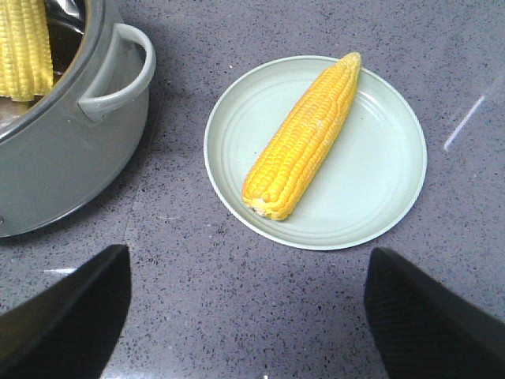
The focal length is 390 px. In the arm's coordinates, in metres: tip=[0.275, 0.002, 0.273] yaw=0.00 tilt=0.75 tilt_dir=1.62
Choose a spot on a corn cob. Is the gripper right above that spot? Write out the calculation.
Corn cob: pixel (282, 171)
Spot straight below the gripper: (258, 312)
Gap right in the picture ≈ 0.019 m
Gap up in the picture ≈ 0.102 m
Picture right, in the arm's axes = (cos(yaw), sin(yaw)) = (cos(0.00), sin(0.00)) = (1.000, 0.000)
Picture up, in the arm's axes = (-sin(yaw), cos(yaw)) = (0.000, 1.000)
Move = gap right · picture right + gap up · picture up = 0.019 · (1.000, 0.000) + 0.102 · (0.000, 1.000) = (0.019, 0.102) m
Target = tip + move = (0.275, 0.002) + (0.019, 0.102) = (0.294, 0.104) m
Length of the move = √(0.019² + 0.102²) = 0.104 m
Lined up (within 0.02 m)? 0.104 ≥ 0.02, so no
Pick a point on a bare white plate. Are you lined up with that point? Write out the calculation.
Bare white plate: pixel (367, 185)
Spot straight below the gripper: (258, 312)
Gap right in the picture ≈ 0.096 m
Gap up in the picture ≈ 0.107 m
Picture right, in the arm's axes = (cos(yaw), sin(yaw)) = (cos(0.00), sin(0.00)) = (1.000, 0.000)
Picture up, in the arm's axes = (-sin(yaw), cos(yaw)) = (0.000, 1.000)
Move = gap right · picture right + gap up · picture up = 0.096 · (1.000, 0.000) + 0.107 · (0.000, 1.000) = (0.096, 0.107) m
Target = tip + move = (0.275, 0.002) + (0.096, 0.107) = (0.371, 0.109) m
Length of the move = √(0.096² + 0.107²) = 0.144 m
Lined up (within 0.02 m)? 0.144 ≥ 0.02, so no
